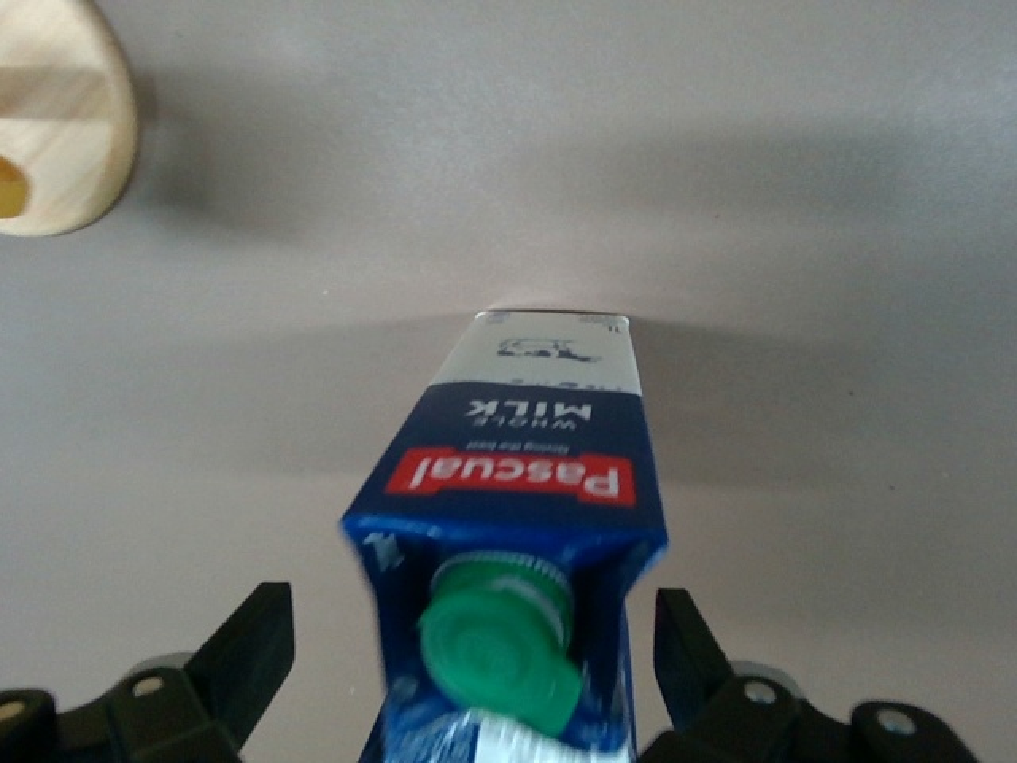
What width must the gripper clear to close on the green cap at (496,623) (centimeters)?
2.8
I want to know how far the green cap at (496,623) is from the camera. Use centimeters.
12.0
